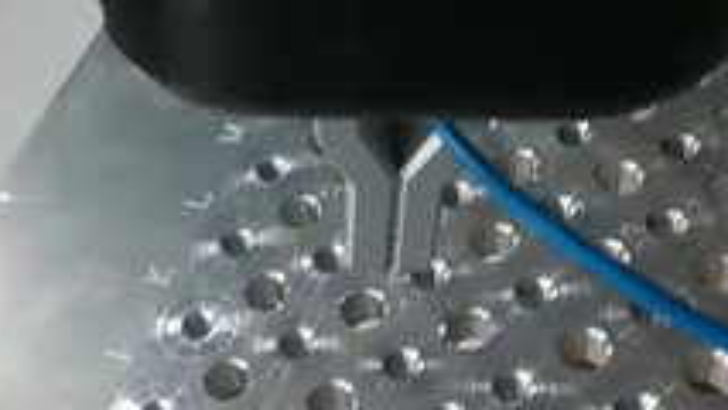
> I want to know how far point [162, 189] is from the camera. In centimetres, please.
22.1 cm
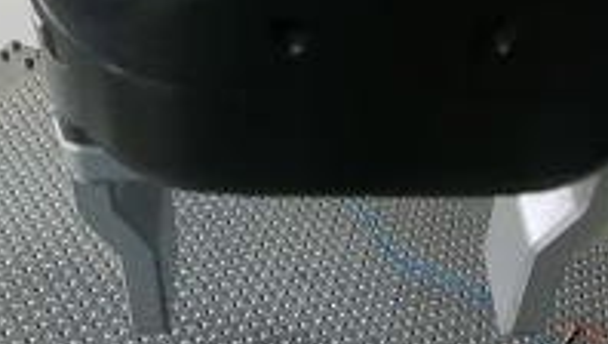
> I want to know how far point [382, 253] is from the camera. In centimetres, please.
93.5 cm
